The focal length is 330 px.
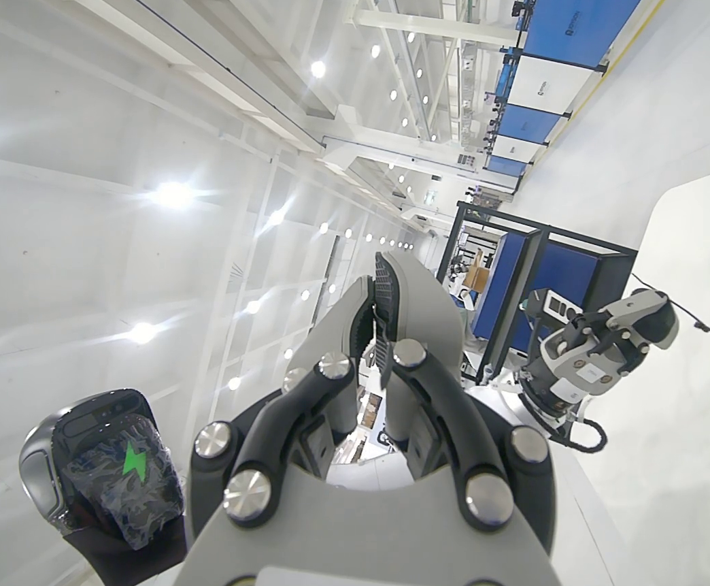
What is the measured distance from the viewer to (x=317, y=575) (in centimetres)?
5.1

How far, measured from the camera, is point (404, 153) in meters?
5.02

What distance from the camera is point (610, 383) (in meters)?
0.32

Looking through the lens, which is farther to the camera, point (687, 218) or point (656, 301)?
point (687, 218)

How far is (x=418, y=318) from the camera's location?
0.10 m

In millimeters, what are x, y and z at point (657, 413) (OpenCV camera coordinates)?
(482, 192, 486)

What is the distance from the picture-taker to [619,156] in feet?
8.55

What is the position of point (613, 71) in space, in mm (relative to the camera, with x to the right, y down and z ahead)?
(2975, -2539, 3335)

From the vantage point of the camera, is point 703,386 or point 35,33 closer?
point 703,386

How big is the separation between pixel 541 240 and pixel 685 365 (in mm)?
853

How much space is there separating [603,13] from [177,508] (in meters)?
4.80

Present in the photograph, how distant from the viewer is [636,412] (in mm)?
536

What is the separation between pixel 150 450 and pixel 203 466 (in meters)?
0.55

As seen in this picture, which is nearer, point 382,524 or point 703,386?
point 382,524

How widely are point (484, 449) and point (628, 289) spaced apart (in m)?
0.84

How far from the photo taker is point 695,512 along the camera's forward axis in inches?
14.23

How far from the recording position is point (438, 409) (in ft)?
0.25
